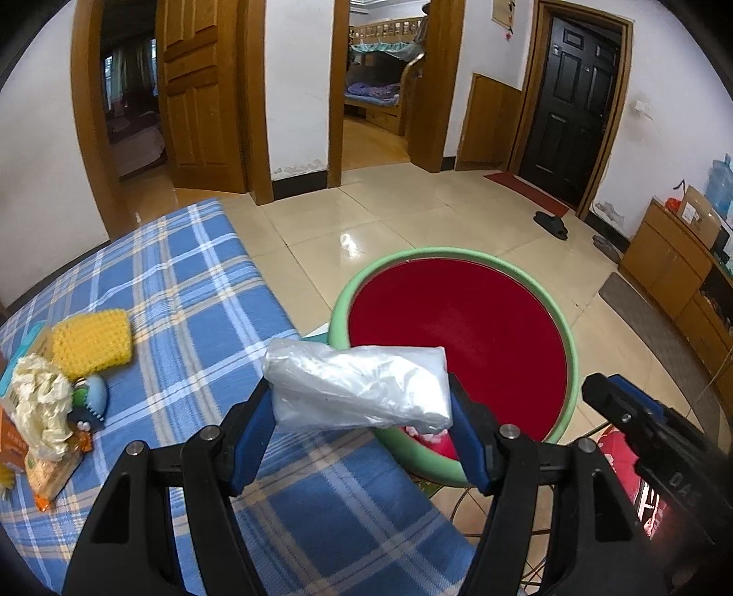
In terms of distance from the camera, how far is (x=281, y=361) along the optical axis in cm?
9.0

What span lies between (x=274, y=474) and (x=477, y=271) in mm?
287

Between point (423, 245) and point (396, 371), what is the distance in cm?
125.1

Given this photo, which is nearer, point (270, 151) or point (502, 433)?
point (502, 433)

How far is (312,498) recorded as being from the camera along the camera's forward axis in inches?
4.81

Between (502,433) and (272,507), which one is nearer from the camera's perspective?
(502,433)

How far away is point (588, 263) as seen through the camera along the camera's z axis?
52.74 inches

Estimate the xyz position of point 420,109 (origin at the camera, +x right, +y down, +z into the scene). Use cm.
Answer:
(44.9, -153.2, 180.9)

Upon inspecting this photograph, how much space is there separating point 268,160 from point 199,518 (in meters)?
1.591

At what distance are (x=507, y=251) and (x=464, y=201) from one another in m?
0.548

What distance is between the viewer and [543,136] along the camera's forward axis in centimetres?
194.5

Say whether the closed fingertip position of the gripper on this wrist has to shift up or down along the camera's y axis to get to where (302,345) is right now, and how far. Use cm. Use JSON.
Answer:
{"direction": "up", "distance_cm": 2.0}

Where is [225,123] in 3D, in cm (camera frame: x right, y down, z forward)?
(-81.1, -105.6, 126.0)

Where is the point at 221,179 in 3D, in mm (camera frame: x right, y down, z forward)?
(-932, -818, 1554)

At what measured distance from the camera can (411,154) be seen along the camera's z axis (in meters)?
2.144

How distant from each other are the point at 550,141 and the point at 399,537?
303.8 cm

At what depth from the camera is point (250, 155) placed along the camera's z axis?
1275 millimetres

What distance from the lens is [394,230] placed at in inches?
53.18

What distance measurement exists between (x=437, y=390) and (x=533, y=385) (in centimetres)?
24.3

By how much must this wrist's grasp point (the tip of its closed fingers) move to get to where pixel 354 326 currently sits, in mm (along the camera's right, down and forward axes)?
(-7, -16, 110)

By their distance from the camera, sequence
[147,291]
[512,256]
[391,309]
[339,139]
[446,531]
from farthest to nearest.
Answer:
[339,139], [512,256], [391,309], [147,291], [446,531]

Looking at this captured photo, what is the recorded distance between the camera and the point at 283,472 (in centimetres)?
13.1

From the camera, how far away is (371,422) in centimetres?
9.3

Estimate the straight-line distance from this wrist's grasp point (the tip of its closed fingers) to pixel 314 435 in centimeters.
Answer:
5.3

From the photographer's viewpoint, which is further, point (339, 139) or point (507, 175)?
point (507, 175)

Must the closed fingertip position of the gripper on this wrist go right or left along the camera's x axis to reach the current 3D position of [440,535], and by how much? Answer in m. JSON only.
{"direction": "right", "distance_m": 0.042}

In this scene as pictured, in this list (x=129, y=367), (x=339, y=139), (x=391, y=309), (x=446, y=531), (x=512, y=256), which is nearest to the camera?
(x=446, y=531)
